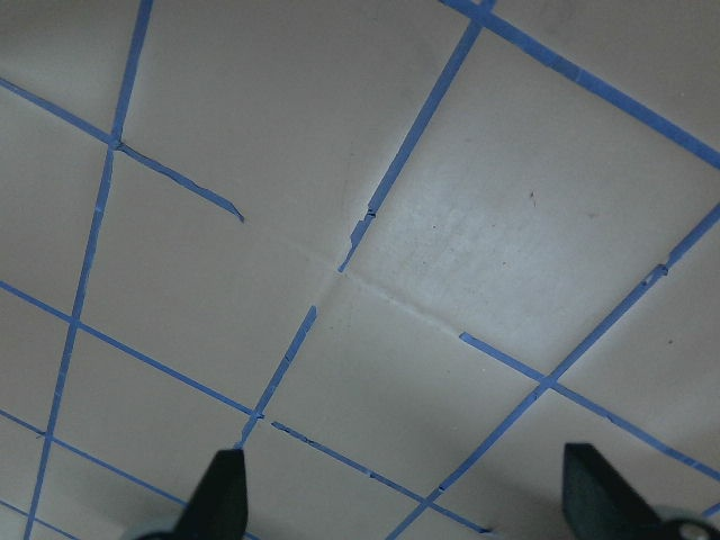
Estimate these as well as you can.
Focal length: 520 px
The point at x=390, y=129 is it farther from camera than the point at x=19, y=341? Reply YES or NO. NO
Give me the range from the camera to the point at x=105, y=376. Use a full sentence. In this image, the depth of the point at x=105, y=376 is roughly 0.645 m.
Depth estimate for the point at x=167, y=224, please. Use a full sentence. The estimated depth of the point at x=167, y=224 from the camera is 0.516 m.
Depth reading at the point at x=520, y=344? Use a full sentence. The camera depth at the point at x=520, y=344 is 0.514 m.
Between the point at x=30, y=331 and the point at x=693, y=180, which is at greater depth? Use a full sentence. Of the point at x=30, y=331 and the point at x=693, y=180, the one farther from the camera is the point at x=30, y=331.
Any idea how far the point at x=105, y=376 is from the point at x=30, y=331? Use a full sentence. Between the point at x=105, y=376 and the point at x=30, y=331, the distance is 0.101 m.
